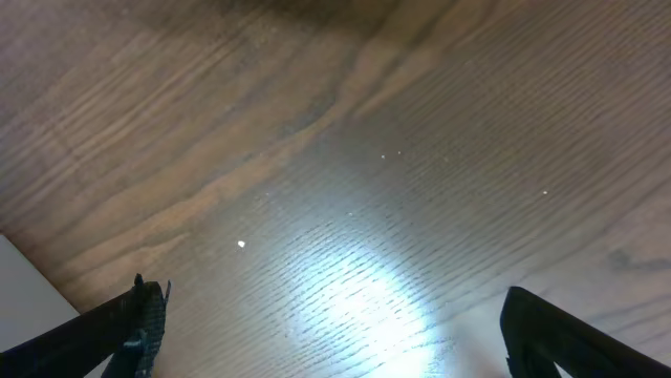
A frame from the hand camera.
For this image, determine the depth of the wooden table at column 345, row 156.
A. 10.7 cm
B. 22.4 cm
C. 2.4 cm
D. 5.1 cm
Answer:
B
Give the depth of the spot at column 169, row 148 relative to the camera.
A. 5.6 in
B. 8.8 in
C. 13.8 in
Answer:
B
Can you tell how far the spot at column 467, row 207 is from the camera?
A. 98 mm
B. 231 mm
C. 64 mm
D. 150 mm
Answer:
B
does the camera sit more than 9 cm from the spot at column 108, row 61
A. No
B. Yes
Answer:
B
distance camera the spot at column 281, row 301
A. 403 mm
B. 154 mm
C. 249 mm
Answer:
C
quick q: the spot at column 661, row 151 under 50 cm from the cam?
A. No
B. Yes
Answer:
B
